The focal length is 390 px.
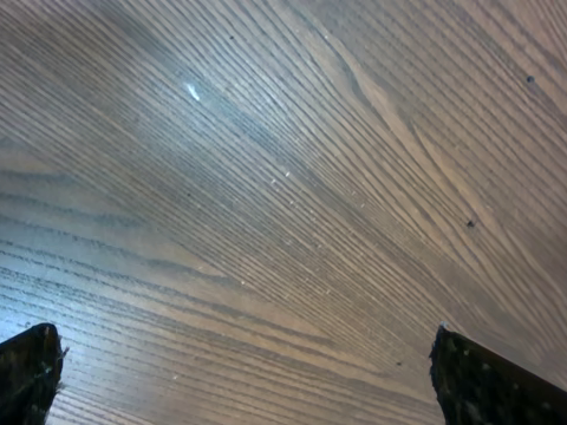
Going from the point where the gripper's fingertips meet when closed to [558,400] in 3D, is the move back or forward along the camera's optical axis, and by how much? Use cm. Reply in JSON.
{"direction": "back", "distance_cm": 2.9}

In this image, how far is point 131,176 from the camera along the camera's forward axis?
0.218 m

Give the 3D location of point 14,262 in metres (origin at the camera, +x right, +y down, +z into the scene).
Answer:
(-0.153, 0.029, 0.206)

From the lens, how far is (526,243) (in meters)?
0.360

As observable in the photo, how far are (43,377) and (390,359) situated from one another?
1.003 feet

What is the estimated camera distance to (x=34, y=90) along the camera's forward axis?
18.9 cm

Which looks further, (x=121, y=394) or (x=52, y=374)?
(x=121, y=394)

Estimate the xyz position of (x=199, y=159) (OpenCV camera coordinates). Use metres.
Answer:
(-0.052, -0.032, 0.230)

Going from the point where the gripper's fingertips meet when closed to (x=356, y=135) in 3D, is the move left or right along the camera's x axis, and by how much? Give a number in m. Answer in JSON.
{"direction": "right", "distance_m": 0.057}

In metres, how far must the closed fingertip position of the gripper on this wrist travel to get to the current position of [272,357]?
0.210

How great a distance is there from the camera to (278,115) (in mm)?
242

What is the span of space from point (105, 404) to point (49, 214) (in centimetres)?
13.7

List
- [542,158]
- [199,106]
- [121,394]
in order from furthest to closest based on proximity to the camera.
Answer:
1. [542,158]
2. [121,394]
3. [199,106]

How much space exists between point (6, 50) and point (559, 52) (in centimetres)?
37.8

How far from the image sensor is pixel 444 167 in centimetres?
30.2

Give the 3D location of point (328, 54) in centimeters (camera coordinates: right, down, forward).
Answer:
(2.8, -9.9, 24.4)

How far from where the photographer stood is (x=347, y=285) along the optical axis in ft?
0.977

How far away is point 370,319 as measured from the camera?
1.035 ft

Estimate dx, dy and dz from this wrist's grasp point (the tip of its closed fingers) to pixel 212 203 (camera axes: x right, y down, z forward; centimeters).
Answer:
(-3.7, -3.9, 14.6)

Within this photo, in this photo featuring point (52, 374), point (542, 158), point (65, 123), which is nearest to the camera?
point (52, 374)

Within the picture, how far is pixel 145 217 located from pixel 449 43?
23.7 cm

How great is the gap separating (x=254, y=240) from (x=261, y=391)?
0.125 meters

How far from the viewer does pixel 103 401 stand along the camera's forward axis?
0.249 metres

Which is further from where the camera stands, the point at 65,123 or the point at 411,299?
the point at 411,299

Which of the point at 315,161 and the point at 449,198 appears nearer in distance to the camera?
the point at 315,161

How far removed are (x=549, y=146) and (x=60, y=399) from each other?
0.420 m

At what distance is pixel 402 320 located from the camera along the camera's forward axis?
329 millimetres
